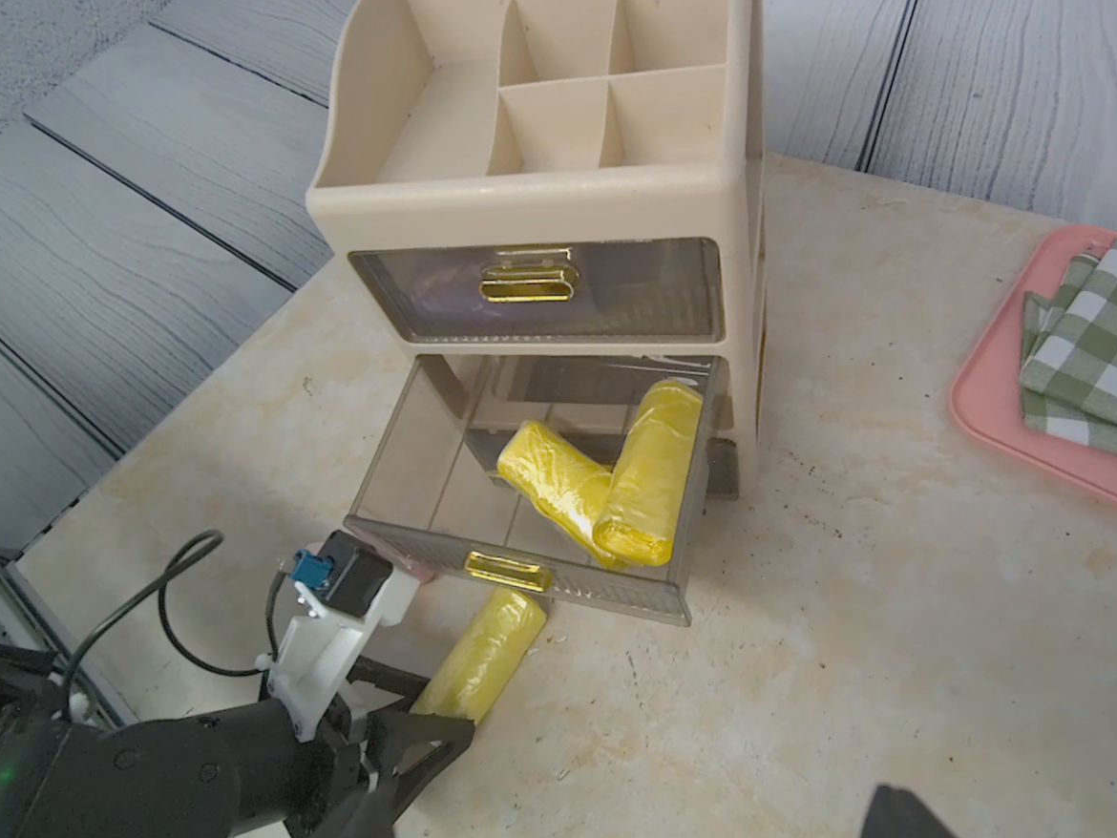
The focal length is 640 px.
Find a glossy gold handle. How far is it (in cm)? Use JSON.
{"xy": [490, 568], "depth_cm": 34.1}
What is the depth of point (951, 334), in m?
0.488
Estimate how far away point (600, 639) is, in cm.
42.4
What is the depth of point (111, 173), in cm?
57.8
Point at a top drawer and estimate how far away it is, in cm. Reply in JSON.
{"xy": [604, 290], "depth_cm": 32.2}
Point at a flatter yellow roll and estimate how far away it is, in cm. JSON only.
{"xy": [637, 525], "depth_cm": 31.6}
